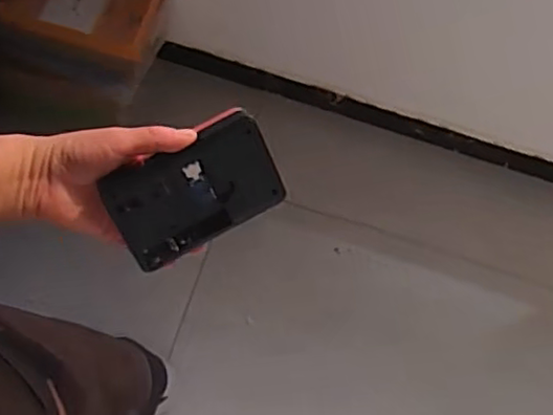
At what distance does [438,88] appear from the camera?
1266 mm

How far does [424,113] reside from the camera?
1347mm

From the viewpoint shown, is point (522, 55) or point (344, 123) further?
point (344, 123)

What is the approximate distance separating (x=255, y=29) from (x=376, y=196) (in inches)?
15.66

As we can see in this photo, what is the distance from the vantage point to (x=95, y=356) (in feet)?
2.261

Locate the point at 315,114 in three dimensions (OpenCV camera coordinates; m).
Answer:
(0.081, -0.191, 1.444)

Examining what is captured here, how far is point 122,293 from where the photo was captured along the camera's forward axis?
4.186 feet

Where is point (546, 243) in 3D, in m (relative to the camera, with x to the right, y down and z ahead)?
(0.506, 0.068, 1.332)

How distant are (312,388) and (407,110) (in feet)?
1.822

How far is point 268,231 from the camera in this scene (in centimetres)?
136.3

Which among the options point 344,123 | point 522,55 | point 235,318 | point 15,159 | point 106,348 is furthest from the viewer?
point 344,123

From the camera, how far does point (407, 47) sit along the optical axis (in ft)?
3.950

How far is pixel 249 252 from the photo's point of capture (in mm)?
1347

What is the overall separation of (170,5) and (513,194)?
0.756 m

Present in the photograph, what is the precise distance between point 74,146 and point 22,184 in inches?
1.67

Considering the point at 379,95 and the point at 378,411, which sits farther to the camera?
the point at 379,95

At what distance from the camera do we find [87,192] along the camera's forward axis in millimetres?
469

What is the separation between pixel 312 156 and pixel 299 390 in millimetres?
462

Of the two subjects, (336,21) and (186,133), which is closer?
(186,133)

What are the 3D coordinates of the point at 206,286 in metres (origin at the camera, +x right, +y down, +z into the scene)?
(-0.131, 0.149, 1.307)

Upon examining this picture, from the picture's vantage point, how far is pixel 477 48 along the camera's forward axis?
45.28 inches

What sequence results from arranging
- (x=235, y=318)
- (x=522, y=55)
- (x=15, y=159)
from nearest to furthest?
1. (x=15, y=159)
2. (x=522, y=55)
3. (x=235, y=318)

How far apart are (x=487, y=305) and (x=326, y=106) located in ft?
3.811
